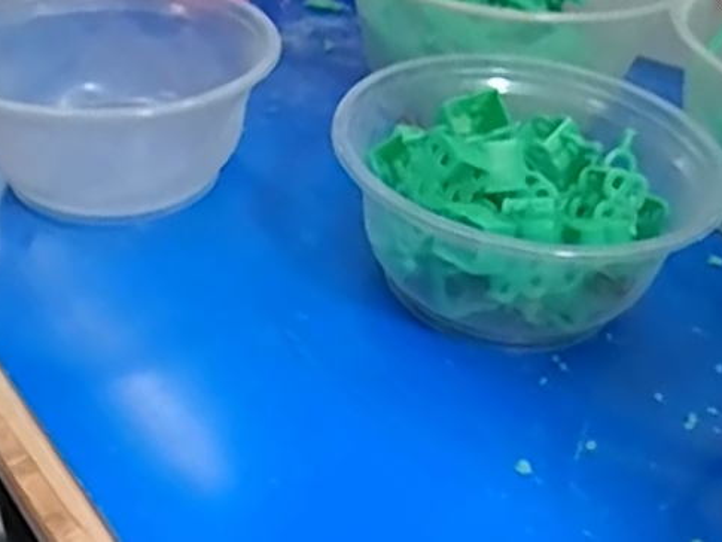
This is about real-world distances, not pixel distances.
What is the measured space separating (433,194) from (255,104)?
171 millimetres

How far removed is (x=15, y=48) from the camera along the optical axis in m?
0.398

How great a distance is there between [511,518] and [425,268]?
9.0 centimetres

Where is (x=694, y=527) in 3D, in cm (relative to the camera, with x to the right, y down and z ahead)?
(9.7, 7.4, 27.3)

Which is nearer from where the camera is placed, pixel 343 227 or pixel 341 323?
pixel 341 323

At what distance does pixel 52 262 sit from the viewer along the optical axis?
0.374 meters

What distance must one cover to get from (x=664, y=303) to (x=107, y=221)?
22.1 cm

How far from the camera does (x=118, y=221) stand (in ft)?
1.223

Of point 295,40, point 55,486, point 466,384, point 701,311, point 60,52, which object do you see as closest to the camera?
point 55,486

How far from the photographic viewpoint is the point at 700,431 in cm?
30.5

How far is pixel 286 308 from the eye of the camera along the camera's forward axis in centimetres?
33.3

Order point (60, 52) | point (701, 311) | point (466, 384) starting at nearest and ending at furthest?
1. point (466, 384)
2. point (701, 311)
3. point (60, 52)

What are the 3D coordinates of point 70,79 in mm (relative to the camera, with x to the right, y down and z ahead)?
(-130, -85, 411)

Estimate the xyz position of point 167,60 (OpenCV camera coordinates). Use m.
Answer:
(-0.088, -0.096, 0.421)

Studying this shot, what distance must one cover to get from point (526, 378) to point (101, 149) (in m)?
0.177

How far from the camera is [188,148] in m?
0.362

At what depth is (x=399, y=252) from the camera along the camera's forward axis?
324mm

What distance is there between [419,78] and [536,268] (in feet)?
0.351

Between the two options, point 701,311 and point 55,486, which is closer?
point 55,486

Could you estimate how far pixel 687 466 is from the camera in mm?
292

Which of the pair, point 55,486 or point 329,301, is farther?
point 329,301

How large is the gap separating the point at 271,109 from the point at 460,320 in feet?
0.591

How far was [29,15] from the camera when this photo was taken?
0.398 meters
